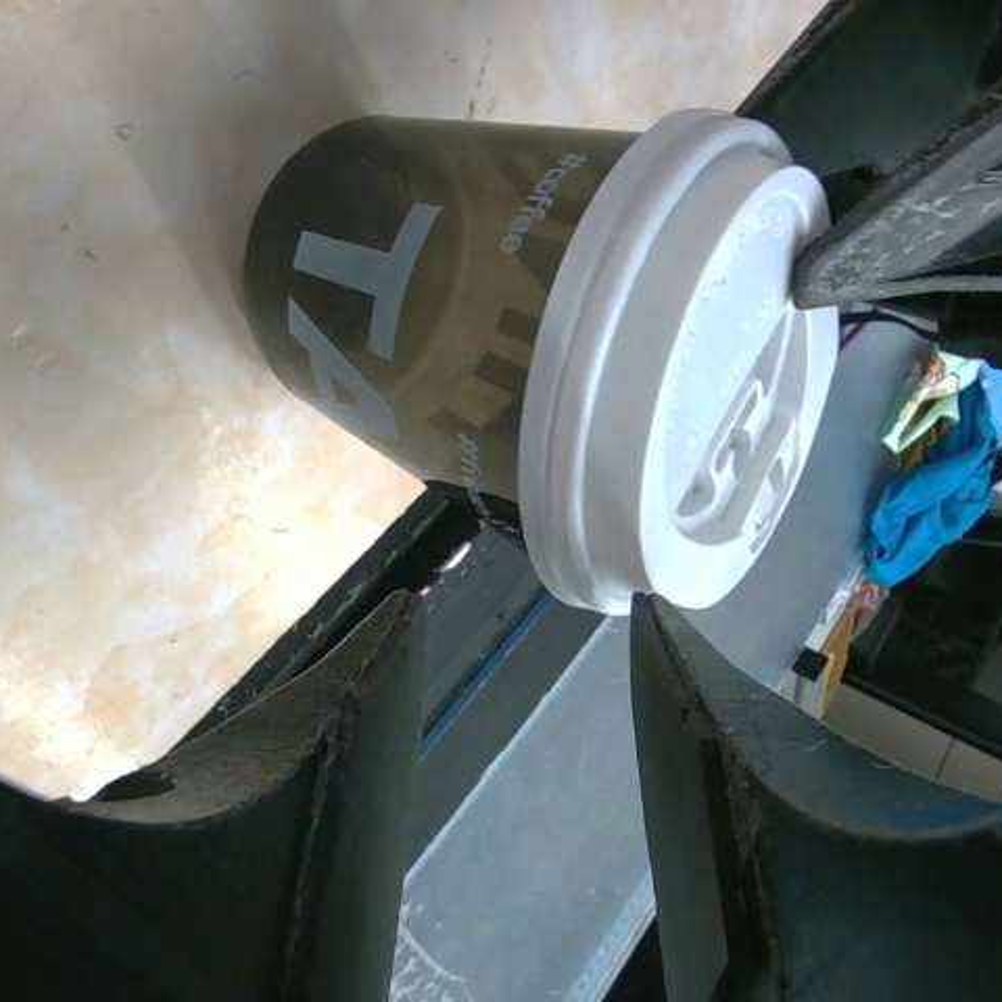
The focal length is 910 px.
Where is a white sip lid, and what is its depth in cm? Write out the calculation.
Position in the image: (679, 366)
Edge pixels: (624, 613), (740, 119)
Size in pixels = sqrt((740 - 624)^2 + (613 - 119)^2) = 507 px
True size: about 8.0 cm
Depth = focal length * true size / size in pixels = 910 * 8.0 / 507 = 14.4 cm
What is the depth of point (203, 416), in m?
0.20
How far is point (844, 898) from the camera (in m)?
0.05
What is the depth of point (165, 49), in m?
0.16
